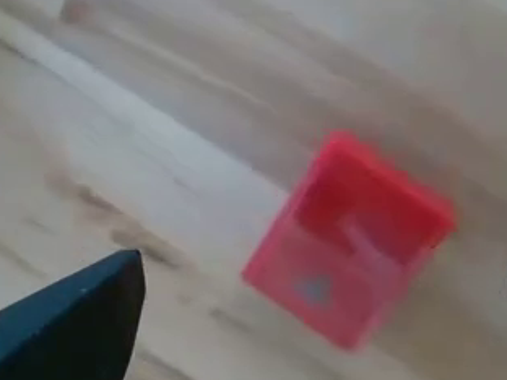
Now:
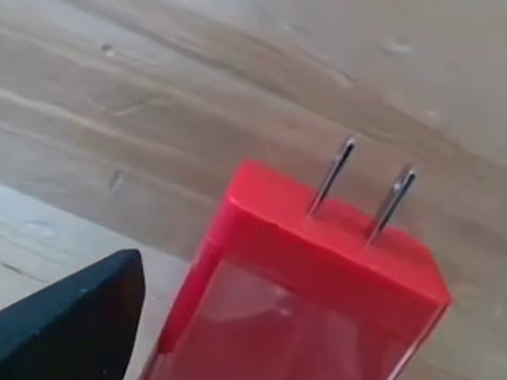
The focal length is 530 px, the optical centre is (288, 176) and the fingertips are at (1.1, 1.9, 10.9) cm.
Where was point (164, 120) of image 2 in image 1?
[294, 100]
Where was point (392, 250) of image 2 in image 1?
[421, 192]
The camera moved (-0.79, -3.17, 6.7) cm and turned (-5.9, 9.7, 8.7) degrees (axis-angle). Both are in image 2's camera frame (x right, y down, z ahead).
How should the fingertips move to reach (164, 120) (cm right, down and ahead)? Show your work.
In image 1: (294, 100)
Lens distortion: small
Without the rotation = (294, 100) rotated by (5.9, -9.7, -8.7) degrees = (187, 49)
Disparity in y = 49 - 120 = -71 px
Pixels from centre = 49 - 176 = -127 px
Depth = (focal length * move down - pixels from centre * move ahead) / disparity = (530 * (-3.17) - (-127) * 6.7) / (-71) = (-1680.1 - (-850.9)) / (-71) = -829.2 / (-71) = 11.7 cm
Right of the camera = (x - centre x) * depth / focal length = (164 - 288) * 11.7 / 530 = -2.7 cm
Down from the camera = (y - centre y) * depth / focal length = (120 - 176) * 11.7 / 530 = -1.2 cm
From the fingertips = (right, down, depth) - fingertips = (-2.7, -1.2, 11.7) - (1.1, 1.9, 10.9) = (-3.8, -3.1, 0.8) cm
Is that point where the fingertips would close? no
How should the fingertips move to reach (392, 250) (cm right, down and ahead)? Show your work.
In image 1: (421, 192)
Lens distortion: small
Without the rotation = (421, 192) rotated by (5.9, -9.7, -8.7) degrees = (326, 125)
Disparity in y = 125 - 250 = -125 px
Pixels from centre = 125 - 176 = -51 px
Depth = (focal length * move down - pixels from centre * move ahead) / disparity = (530 * (-3.17) - (-51) * 6.7) / (-125) = (-1680.1 - (-341.7)) / (-125) = -1338.4 / (-125) = 10.7 cm
Right of the camera = (x - centre x) * depth / focal length = (392 - 288) * 10.7 / 530 = 2.1 cm
Down from the camera = (y - centre y) * depth / focal length = (250 - 176) * 10.7 / 530 = 1.5 cm
From the fingertips = (right, down, depth) - fingertips = (2.1, 1.5, 10.7) - (1.1, 1.9, 10.9) = (1.0, -0.4, -0.2) cm
Is that point where the fingertips would close? yes
